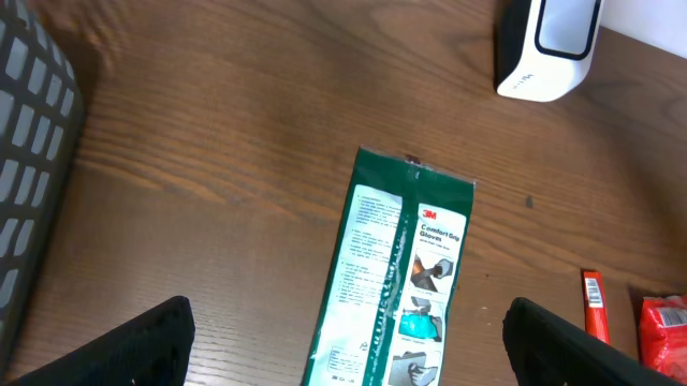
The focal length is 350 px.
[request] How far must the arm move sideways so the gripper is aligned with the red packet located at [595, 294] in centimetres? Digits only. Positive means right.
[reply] 29.4
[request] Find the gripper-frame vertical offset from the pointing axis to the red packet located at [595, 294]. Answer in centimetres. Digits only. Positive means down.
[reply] 21.5
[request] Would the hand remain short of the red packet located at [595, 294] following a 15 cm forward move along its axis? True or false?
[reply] True
